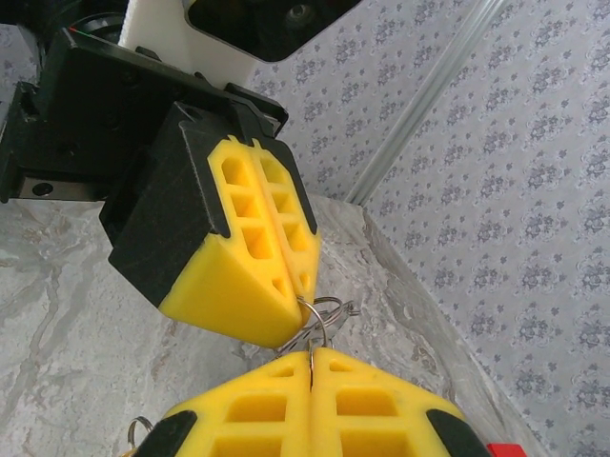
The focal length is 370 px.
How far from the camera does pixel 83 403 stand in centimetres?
30.2

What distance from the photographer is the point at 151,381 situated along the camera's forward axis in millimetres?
343

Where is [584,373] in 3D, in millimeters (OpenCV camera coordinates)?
(417, 217, 552)

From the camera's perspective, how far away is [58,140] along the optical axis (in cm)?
10.9

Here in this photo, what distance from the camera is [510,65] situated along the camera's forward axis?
0.712 m

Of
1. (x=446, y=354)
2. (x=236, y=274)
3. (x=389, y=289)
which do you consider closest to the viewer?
(x=236, y=274)

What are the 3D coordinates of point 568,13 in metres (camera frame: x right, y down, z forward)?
(0.456, -0.375, 0.642)

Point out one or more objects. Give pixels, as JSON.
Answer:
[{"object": "keyring", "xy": [323, 312]}]

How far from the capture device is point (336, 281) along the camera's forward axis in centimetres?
62.1

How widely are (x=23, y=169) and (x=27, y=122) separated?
1.9 centimetres

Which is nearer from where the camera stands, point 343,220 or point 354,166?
point 343,220

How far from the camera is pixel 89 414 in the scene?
298 mm

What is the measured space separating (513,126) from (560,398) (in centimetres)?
47.1

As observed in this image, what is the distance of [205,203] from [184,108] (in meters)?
0.037

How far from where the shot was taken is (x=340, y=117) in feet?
2.645

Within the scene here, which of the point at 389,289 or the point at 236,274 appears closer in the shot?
the point at 236,274

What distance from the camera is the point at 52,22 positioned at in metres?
0.153

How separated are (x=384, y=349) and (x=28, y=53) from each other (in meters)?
0.670
